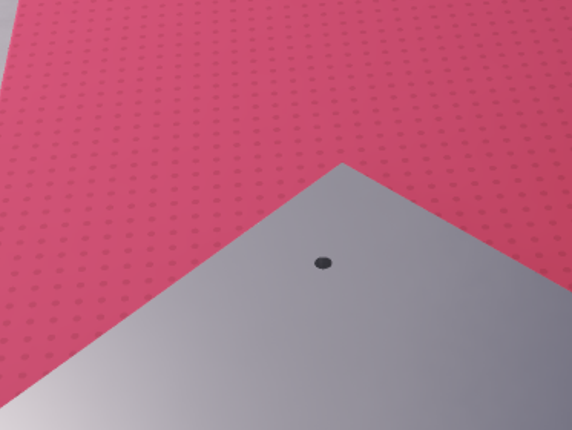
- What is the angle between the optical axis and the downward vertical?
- 48 deg
